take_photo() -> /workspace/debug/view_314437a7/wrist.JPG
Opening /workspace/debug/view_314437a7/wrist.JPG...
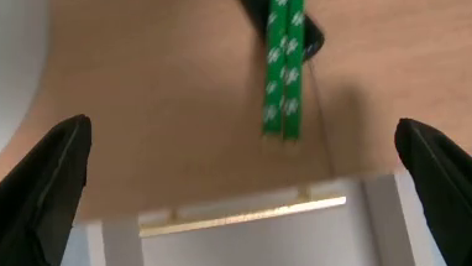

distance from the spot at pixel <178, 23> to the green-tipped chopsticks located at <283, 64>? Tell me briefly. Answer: roughly 5.8 centimetres
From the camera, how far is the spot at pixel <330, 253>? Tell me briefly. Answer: Roughly 52.2 centimetres from the viewpoint.
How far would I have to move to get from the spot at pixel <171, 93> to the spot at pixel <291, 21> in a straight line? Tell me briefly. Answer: Estimated: 6.2 centimetres.
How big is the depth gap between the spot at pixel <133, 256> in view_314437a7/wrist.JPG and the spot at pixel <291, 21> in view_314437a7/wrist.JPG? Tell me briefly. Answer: Close to 29.1 centimetres.
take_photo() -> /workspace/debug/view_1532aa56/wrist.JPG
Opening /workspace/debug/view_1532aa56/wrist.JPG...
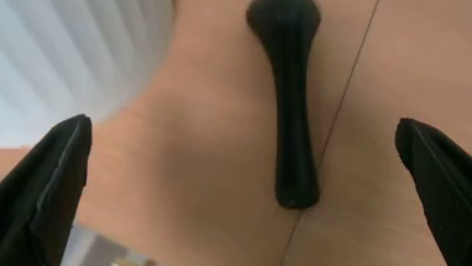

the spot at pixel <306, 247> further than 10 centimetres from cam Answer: Yep
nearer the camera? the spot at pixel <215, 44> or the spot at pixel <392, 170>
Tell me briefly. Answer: the spot at pixel <392, 170>
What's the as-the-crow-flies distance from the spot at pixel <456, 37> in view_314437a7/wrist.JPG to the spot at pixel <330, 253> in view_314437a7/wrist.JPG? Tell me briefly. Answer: About 39.3 centimetres.
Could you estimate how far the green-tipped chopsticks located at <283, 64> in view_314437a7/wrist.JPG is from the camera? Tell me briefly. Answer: Close to 17.1 centimetres.
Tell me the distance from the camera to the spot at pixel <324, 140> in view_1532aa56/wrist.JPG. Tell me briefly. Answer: Around 23.0 centimetres.
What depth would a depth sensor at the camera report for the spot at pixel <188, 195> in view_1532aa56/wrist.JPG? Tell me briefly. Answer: 21.7 centimetres from the camera.
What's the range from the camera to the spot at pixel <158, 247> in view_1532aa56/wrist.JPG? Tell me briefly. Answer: Looks like 20.7 centimetres.
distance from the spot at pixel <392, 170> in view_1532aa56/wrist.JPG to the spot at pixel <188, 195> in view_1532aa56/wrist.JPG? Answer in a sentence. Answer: It's about 11.2 centimetres.
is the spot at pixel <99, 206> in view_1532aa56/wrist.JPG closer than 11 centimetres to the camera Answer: Nope
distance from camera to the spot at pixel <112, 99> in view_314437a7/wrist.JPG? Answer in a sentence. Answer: The depth is 18.9 centimetres.
